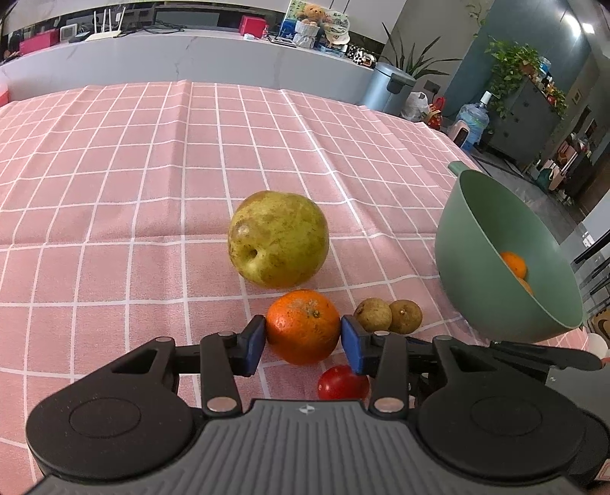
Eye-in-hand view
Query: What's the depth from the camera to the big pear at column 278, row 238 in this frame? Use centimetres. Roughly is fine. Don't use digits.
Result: Fifteen centimetres.
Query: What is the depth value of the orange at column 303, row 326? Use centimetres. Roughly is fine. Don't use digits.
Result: Fourteen centimetres.
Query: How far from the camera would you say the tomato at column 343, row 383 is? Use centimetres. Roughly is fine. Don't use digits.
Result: Fourteen centimetres.
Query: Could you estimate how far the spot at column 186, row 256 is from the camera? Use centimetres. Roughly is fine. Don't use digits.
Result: Eighteen centimetres.
